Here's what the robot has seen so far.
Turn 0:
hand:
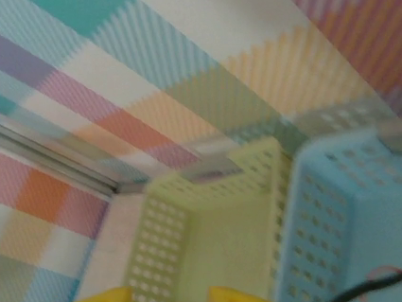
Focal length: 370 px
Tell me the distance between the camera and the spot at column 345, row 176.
I'd estimate 32.2 cm.

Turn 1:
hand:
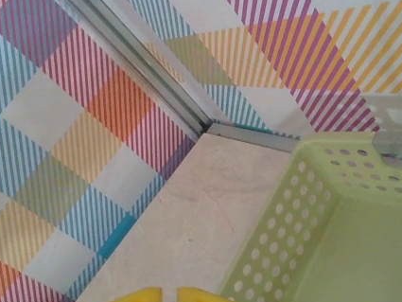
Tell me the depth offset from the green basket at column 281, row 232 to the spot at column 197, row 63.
The spot at column 197, row 63 sits 17.5 cm further back.

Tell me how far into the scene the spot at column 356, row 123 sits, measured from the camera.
I'd say 39.0 cm.

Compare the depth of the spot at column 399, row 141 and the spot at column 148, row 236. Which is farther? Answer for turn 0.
The spot at column 148, row 236, it's more distant.

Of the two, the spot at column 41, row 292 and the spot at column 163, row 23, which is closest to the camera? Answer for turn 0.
The spot at column 163, row 23 sits closer.

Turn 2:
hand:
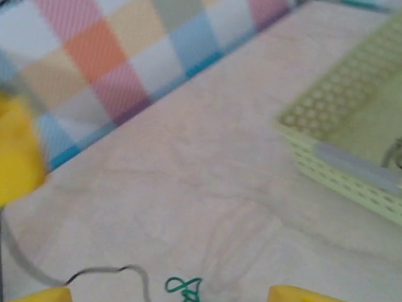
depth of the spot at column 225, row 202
It's about 45.1 cm away.

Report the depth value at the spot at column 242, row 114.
It's about 56.4 cm away.

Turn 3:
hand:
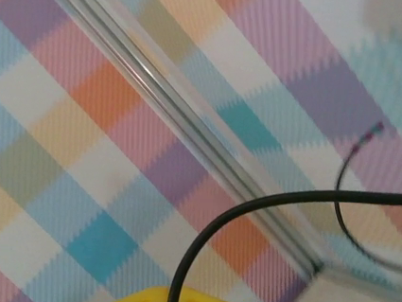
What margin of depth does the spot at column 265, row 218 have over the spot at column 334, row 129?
My estimate is 27.6 cm.

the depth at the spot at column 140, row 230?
That's 60.7 cm.

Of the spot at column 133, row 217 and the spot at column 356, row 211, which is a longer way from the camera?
The spot at column 133, row 217 is deeper.

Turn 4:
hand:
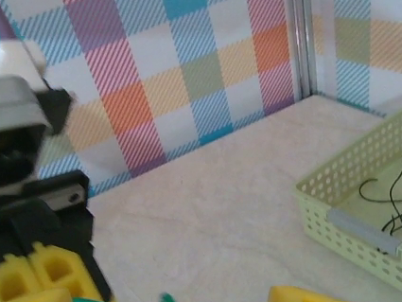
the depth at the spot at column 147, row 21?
69.7 cm or so.

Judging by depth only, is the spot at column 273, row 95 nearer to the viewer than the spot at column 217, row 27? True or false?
False.

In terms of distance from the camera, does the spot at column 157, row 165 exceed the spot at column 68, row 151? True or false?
True.

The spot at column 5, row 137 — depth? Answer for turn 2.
Somewhere near 11.7 cm.

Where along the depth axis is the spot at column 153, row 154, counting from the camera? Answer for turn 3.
62.4 cm or so.

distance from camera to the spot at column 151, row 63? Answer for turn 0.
Somewhere near 34.2 cm.

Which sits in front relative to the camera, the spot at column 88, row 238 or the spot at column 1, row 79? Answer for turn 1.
The spot at column 1, row 79 is nearer.

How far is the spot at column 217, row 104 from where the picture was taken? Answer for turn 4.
I'd say 83.5 cm.

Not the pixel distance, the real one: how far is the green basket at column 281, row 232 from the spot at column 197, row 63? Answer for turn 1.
The distance is about 26.8 cm.

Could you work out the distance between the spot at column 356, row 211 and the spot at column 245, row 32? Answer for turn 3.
It comes to 26.6 cm.

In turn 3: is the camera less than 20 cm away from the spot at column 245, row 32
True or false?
False.

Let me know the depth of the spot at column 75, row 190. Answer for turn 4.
That's 19.3 cm.

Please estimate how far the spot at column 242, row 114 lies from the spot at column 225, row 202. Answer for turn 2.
Looks like 16.5 cm.

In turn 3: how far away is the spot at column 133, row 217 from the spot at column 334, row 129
34.8 cm

